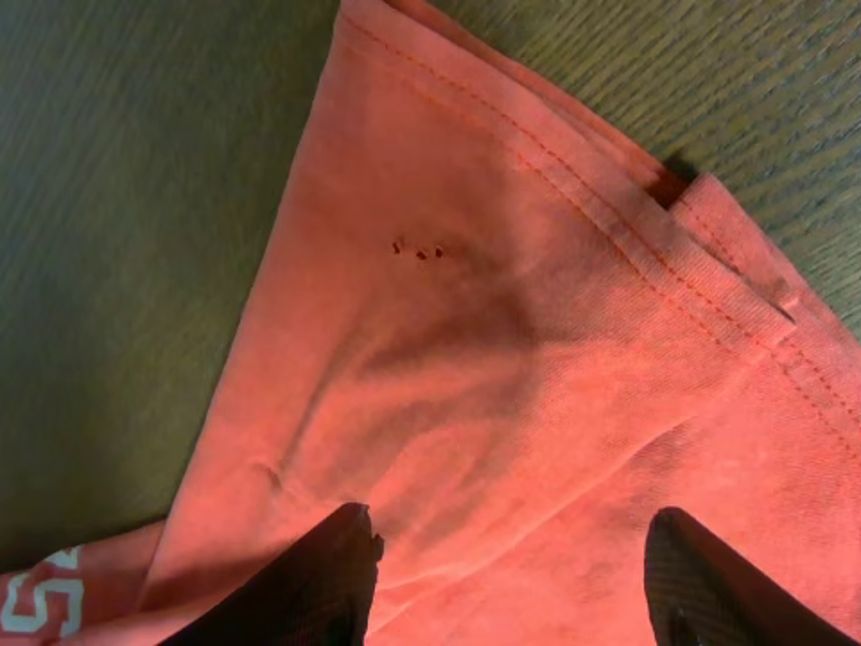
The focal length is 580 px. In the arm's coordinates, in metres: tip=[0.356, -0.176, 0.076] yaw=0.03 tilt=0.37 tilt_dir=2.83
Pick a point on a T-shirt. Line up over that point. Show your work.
T-shirt: pixel (544, 359)
Going straight down, the gripper lands at: (606, 364)
Offset right in the picture ≈ -0.019 m
Offset up in the picture ≈ 0.000 m
Picture right, in the arm's axes = (cos(yaw), sin(yaw)) = (cos(0.03), sin(0.03)) = (1.000, 0.030)
Picture up, in the arm's axes = (-sin(yaw), cos(yaw)) = (-0.030, 1.000)
Move = offset right × picture right + offset up × picture up = -0.019 × (1.000, 0.030) + 0.000 × (-0.030, 1.000) = (-0.019, -0.001) m
Goal = tip + move = (0.356, -0.176) + (-0.019, -0.001) = (0.337, -0.177) m
Distance to move = √((-0.019)² + (-0.001)²) = 0.019 m
Lined up already (within 0.02 m)? 0.019 < 0.02, so yes
